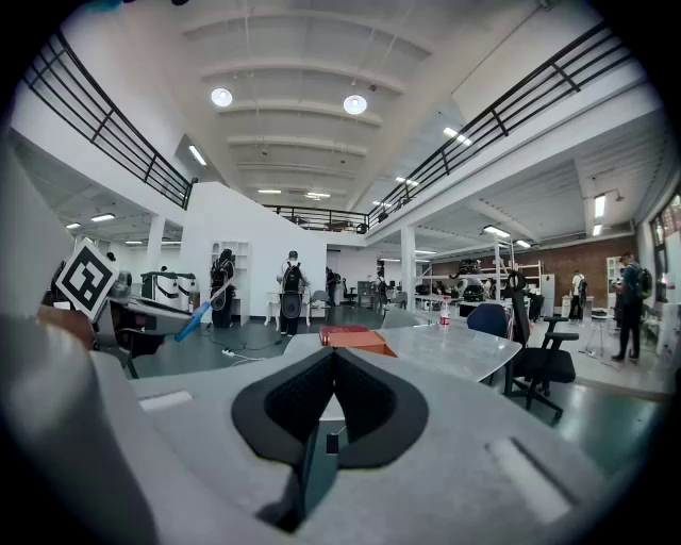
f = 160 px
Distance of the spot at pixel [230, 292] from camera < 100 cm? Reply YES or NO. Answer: NO
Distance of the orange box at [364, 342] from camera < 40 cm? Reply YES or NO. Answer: NO
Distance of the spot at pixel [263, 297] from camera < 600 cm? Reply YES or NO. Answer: YES
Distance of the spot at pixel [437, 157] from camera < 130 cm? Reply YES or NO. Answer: NO
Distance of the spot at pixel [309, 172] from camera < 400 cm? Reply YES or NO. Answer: NO
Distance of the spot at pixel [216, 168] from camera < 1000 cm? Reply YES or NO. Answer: YES
